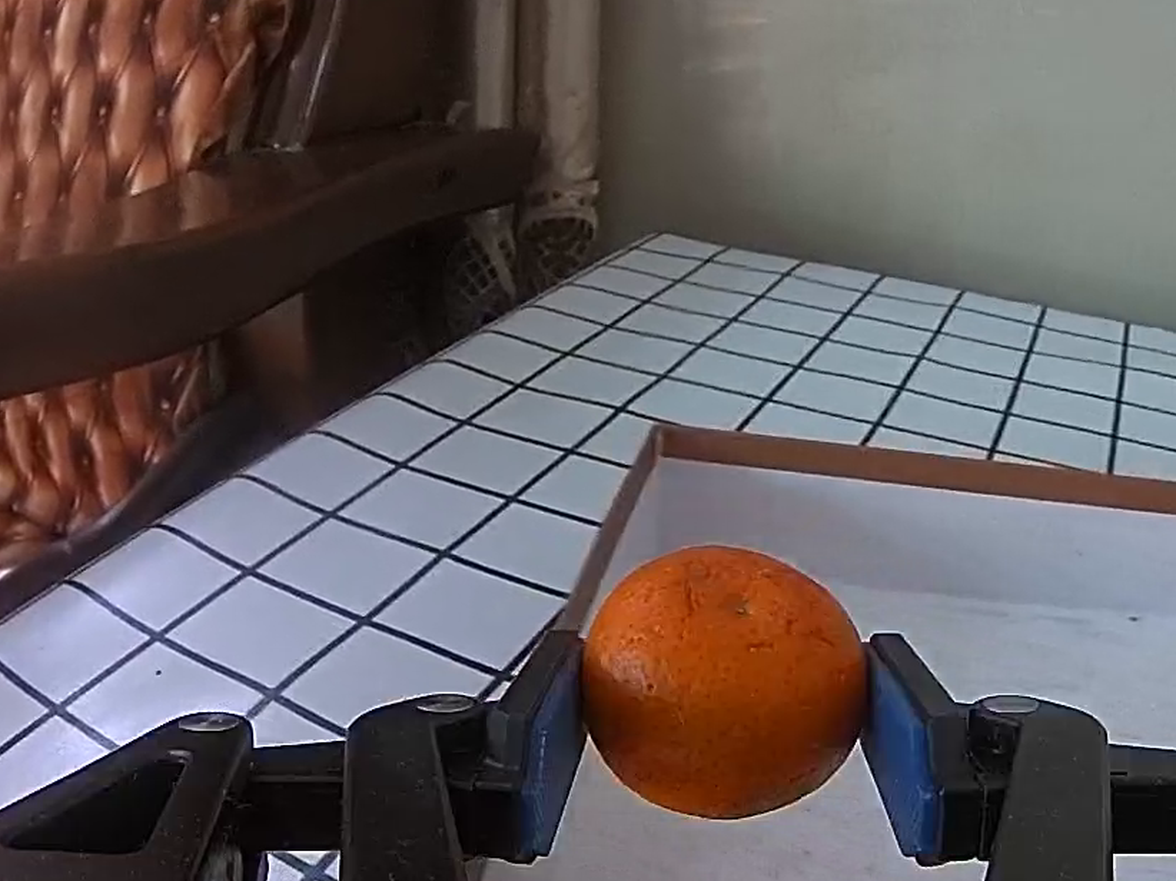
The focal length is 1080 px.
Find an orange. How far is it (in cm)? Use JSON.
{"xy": [723, 677], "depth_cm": 12.9}
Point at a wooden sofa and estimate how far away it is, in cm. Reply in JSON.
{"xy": [10, 15], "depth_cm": 57.5}
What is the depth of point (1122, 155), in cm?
57.8
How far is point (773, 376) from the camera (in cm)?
47.1
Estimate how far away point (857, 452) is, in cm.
30.3
